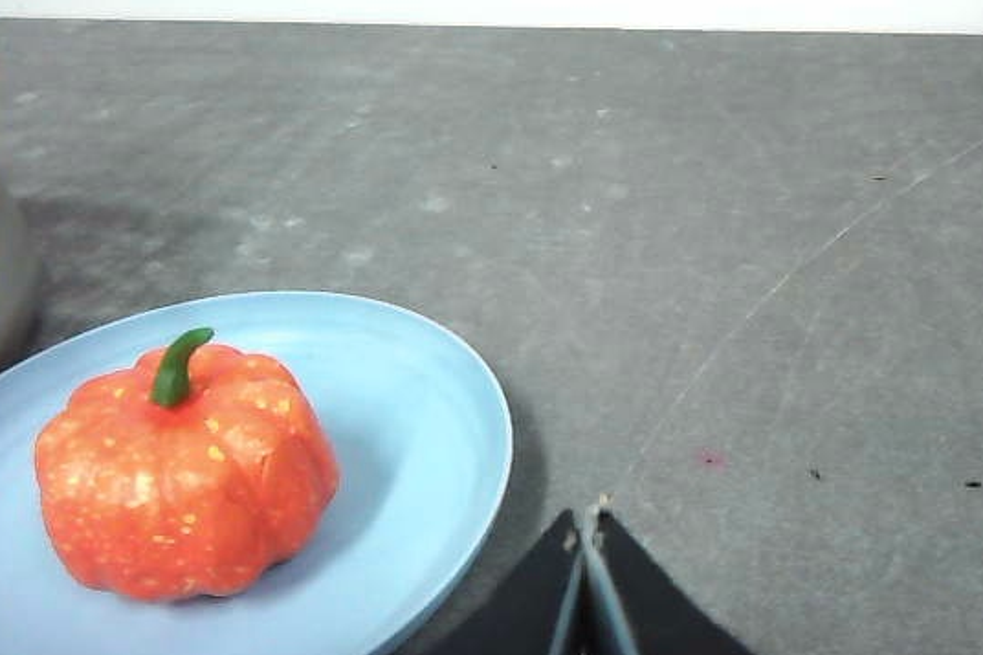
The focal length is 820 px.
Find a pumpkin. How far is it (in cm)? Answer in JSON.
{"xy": [189, 470], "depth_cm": 22.0}
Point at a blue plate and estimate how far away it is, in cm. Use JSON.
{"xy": [413, 411], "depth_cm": 31.1}
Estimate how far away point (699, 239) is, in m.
0.421
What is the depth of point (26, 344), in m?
0.347
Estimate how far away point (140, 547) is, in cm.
21.9
